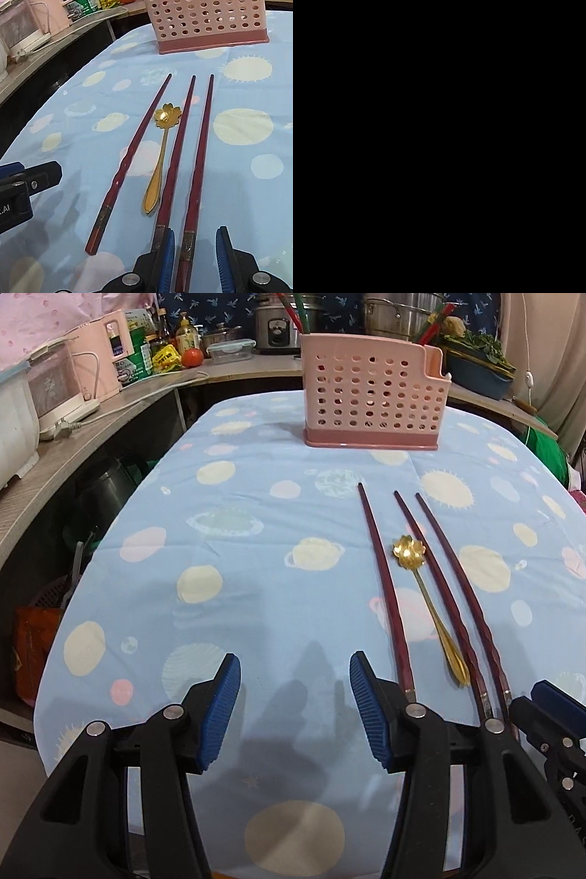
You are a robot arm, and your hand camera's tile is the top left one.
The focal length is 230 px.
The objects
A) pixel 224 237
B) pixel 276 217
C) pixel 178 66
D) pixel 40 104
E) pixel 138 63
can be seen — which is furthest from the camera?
pixel 40 104

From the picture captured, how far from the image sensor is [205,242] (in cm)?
12.9

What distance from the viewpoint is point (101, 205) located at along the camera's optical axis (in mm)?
182

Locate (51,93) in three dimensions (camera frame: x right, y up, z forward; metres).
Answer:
(-0.310, 0.174, 0.681)

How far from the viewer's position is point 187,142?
197 millimetres

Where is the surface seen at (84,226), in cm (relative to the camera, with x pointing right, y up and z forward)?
(-5.3, -6.2, 17.4)

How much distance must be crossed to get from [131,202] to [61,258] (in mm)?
75

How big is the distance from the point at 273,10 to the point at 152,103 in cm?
55.6

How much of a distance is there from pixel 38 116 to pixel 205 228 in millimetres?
355

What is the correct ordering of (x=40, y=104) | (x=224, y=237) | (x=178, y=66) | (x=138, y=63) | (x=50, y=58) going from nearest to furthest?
1. (x=224, y=237)
2. (x=178, y=66)
3. (x=138, y=63)
4. (x=50, y=58)
5. (x=40, y=104)

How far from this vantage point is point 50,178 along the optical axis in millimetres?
165

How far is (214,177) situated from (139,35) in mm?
487

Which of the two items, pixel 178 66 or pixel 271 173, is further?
pixel 178 66

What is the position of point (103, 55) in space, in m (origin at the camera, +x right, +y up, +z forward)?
(-0.105, 0.209, 0.495)

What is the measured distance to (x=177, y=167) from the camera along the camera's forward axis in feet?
0.593

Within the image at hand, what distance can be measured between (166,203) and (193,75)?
0.614ft

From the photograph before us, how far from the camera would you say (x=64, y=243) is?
169mm

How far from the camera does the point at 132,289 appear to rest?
0.068 metres

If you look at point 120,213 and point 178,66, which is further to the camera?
point 178,66

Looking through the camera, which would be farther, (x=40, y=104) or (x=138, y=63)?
(x=40, y=104)

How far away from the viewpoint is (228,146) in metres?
0.179

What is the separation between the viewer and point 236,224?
12.9 cm

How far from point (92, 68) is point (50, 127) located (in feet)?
0.591
